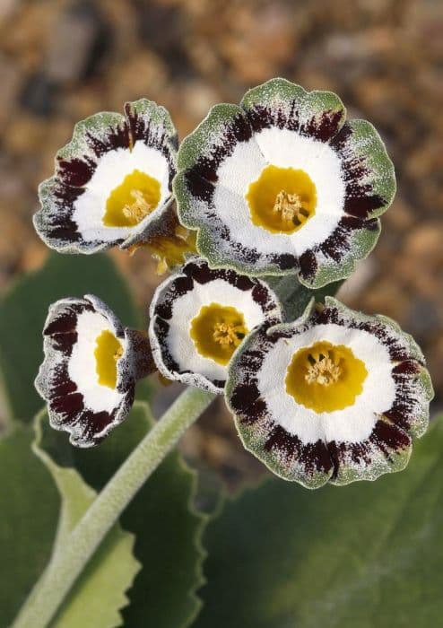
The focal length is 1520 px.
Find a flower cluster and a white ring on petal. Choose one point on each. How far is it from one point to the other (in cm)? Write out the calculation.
Flower cluster: pixel (228, 276), depth: about 16.9 cm
White ring on petal: pixel (338, 419), depth: about 17.2 cm
Gap across the image: about 2.0 cm
Depth gap = 17.2 - 16.9 = 0.3 cm
Distance = sqrt(gap across the image^2 + depth gap^2) = sqrt(2.0^2 + 0.3^2) = 2.0 cm
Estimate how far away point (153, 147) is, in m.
0.179
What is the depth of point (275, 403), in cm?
17.0
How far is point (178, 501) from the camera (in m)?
0.225
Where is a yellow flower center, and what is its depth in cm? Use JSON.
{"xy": [325, 377], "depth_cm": 17.1}
